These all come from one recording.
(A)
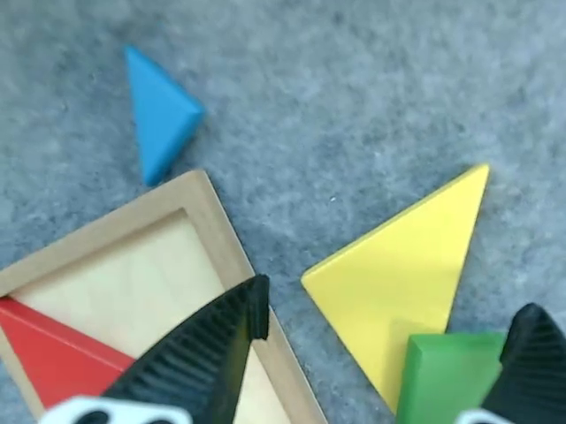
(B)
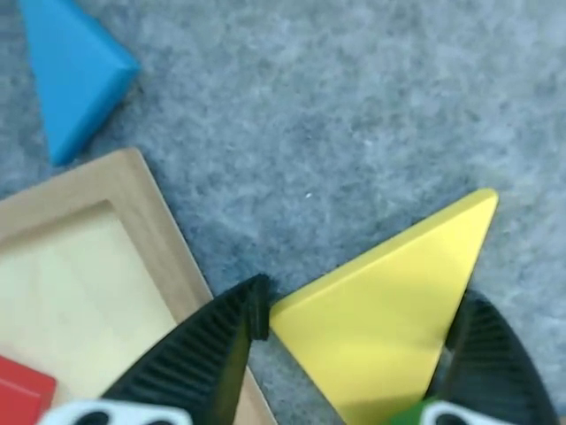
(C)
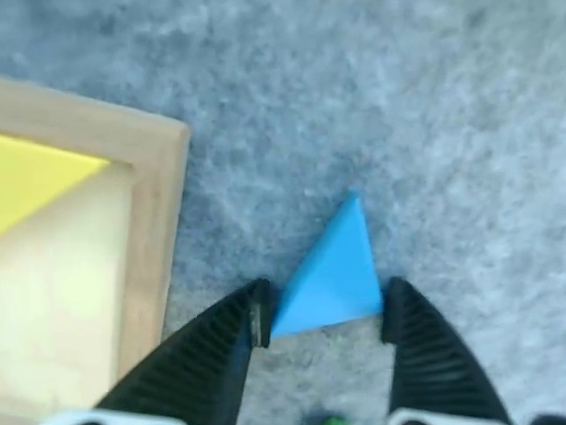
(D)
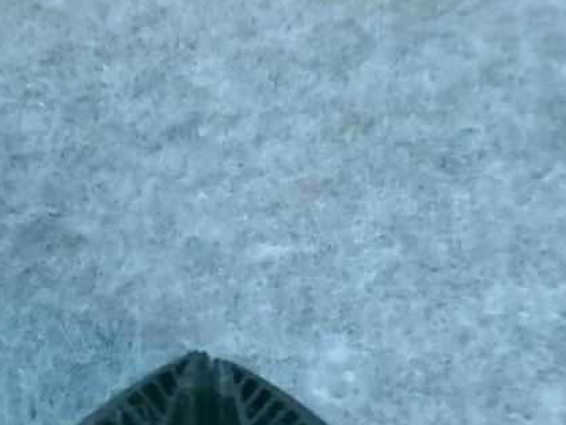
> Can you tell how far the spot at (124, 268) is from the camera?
6.2 in
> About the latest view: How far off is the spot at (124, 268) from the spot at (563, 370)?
4.3 in
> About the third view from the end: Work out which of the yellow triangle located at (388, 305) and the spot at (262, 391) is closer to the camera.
the yellow triangle located at (388, 305)
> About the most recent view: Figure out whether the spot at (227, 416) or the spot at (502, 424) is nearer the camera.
the spot at (227, 416)
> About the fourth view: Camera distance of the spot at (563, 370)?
5.5 in
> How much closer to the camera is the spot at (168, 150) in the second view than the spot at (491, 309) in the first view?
0.8 in
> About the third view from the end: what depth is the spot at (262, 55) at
3.9 in
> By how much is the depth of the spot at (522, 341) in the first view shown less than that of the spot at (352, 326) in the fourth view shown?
2.1 in
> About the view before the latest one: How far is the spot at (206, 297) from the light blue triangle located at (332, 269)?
1.5 in
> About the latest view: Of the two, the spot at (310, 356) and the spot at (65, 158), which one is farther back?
the spot at (65, 158)
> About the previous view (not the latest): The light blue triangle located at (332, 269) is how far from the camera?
4.2 in
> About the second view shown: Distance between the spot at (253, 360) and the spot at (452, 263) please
2.6 in
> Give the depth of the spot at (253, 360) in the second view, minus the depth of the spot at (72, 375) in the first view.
-1.5 in
